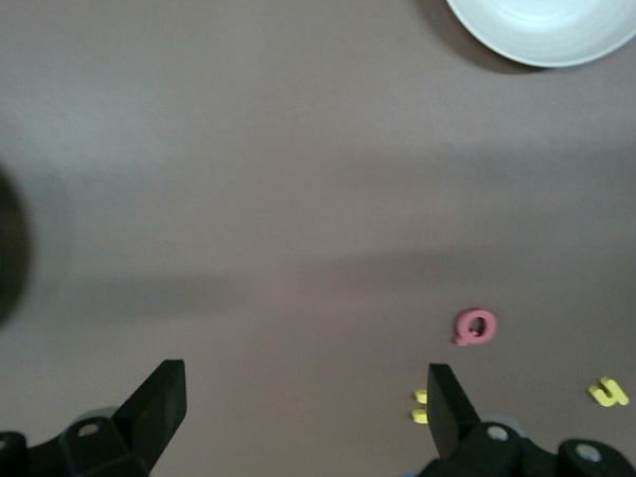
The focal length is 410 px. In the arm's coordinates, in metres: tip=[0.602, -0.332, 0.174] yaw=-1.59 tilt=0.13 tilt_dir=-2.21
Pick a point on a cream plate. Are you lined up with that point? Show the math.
Cream plate: pixel (551, 16)
Where the gripper would land: (298, 267)
Gap right in the picture ≈ 0.203 m
Gap up in the picture ≈ 0.196 m
Picture right, in the arm's axes = (cos(yaw), sin(yaw)) = (cos(-1.59), sin(-1.59)) = (-0.019, -1.000)
Picture up, in the arm's axes = (-sin(yaw), cos(yaw)) = (1.000, -0.019)
Move = gap right × picture right + gap up × picture up = 0.203 × (-0.019, -1.000) + 0.196 × (1.000, -0.019) = (0.192, -0.207) m
Goal = tip + move = (0.602, -0.332) + (0.192, -0.207) = (0.794, -0.539) m
Distance to move = √(0.192² + (-0.207)²) = 0.282 m
Lined up (within 0.02 m)? 0.282 ≥ 0.02, so no
